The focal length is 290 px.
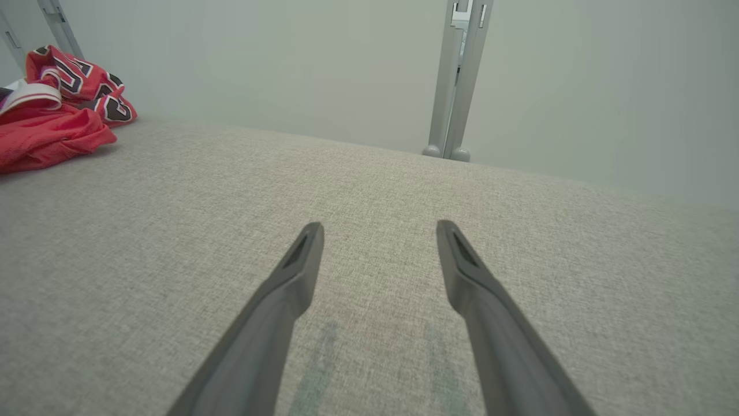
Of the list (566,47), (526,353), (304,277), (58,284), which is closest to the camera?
(526,353)

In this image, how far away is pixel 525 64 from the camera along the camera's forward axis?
0.484m

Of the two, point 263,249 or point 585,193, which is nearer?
point 263,249

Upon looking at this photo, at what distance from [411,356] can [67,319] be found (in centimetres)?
16.8

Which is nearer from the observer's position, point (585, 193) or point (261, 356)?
point (261, 356)

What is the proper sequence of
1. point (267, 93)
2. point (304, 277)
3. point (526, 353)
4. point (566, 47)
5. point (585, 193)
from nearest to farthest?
point (526, 353), point (304, 277), point (585, 193), point (566, 47), point (267, 93)

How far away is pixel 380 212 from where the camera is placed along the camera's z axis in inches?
8.29

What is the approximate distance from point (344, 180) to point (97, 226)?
178 millimetres

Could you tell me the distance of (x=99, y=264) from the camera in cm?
16.2

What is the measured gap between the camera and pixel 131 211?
0.203 metres

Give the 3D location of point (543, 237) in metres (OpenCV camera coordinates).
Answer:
(0.120, 0.021, 0.194)

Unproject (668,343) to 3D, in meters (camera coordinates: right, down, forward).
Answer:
(0.149, 0.067, 0.133)

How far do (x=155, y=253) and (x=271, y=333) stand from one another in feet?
0.477

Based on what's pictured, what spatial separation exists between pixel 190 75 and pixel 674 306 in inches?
33.17

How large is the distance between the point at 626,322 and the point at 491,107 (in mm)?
478

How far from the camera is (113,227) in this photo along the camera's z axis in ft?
0.615

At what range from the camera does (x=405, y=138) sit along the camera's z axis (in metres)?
0.609

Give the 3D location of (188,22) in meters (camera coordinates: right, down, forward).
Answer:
(-0.377, -0.386, 0.578)

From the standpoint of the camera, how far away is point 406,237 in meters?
0.188

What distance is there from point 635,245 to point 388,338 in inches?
7.52

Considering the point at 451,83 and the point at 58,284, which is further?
the point at 451,83

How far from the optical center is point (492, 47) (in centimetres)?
48.2

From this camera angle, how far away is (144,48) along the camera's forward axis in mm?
636
